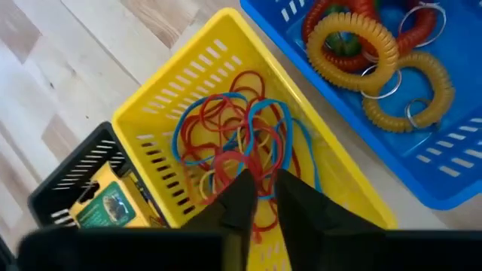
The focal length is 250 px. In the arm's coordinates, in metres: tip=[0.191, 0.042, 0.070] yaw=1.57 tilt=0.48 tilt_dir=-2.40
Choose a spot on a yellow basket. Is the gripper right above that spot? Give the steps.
Yellow basket: at (224, 51)
Going straight down, the gripper lands at: (289, 161)
Gap right in the picture ≈ -0.041 m
Gap up in the picture ≈ 0.076 m
Picture right, in the arm's axes = (cos(yaw), sin(yaw)) = (cos(1.57), sin(1.57)) = (0.001, 1.000)
Picture up, in the arm's axes = (-sin(yaw), cos(yaw)) = (-1.000, 0.001)
Move = gap right × picture right + gap up × picture up = -0.041 × (0.001, 1.000) + 0.076 × (-1.000, 0.001) = (-0.076, -0.041) m
Target = tip + move = (0.191, 0.042) + (-0.076, -0.041) = (0.115, 0.001) m
Distance to move = √((-0.076)² + (-0.041)²) = 0.086 m
Lined up (within 0.02 m)? 0.086 ≥ 0.02, so no
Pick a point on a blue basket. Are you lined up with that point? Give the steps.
Blue basket: at (432, 157)
Going straight down, the gripper lands at: (289, 161)
Gap right in the picture ≈ 0.085 m
Gap up in the picture ≈ 0.006 m
Picture right, in the arm's axes = (cos(yaw), sin(yaw)) = (cos(1.57), sin(1.57)) = (0.001, 1.000)
Picture up, in the arm's axes = (-sin(yaw), cos(yaw)) = (-1.000, 0.001)
Move = gap right × picture right + gap up × picture up = 0.085 × (0.001, 1.000) + 0.006 × (-1.000, 0.001) = (-0.006, 0.085) m
Target = tip + move = (0.191, 0.042) + (-0.006, 0.085) = (0.185, 0.127) m
Distance to move = √((-0.006)² + 0.085²) = 0.085 m
Lined up (within 0.02 m)? 0.085 ≥ 0.02, so no
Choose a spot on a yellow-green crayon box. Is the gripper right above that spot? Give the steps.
Yellow-green crayon box: at (117, 208)
Going straight down, the gripper lands at: (289, 161)
Gap right in the picture ≈ -0.132 m
Gap up in the picture ≈ -0.040 m
Picture right, in the arm's axes = (cos(yaw), sin(yaw)) = (cos(1.57), sin(1.57)) = (0.001, 1.000)
Picture up, in the arm's axes = (-sin(yaw), cos(yaw)) = (-1.000, 0.001)
Move = gap right × picture right + gap up × picture up = -0.132 × (0.001, 1.000) + (-0.040) × (-1.000, 0.001) = (0.040, -0.132) m
Target = tip + move = (0.191, 0.042) + (0.040, -0.132) = (0.231, -0.090) m
Distance to move = √(0.040² + (-0.132)²) = 0.138 m
Lined up (within 0.02 m)? 0.138 ≥ 0.02, so no
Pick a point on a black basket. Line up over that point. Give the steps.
Black basket: at (53, 199)
Going straight down, the gripper lands at: (289, 161)
Gap right in the picture ≈ -0.195 m
Gap up in the picture ≈ -0.037 m
Picture right, in the arm's axes = (cos(yaw), sin(yaw)) = (cos(1.57), sin(1.57)) = (0.001, 1.000)
Picture up, in the arm's axes = (-sin(yaw), cos(yaw)) = (-1.000, 0.001)
Move = gap right × picture right + gap up × picture up = -0.195 × (0.001, 1.000) + (-0.037) × (-1.000, 0.001) = (0.037, -0.195) m
Target = tip + move = (0.191, 0.042) + (0.037, -0.195) = (0.228, -0.153) m
Distance to move = √(0.037² + (-0.195)²) = 0.198 m
Lined up to begin with (within 0.02 m)? 0.198 ≥ 0.02, so no
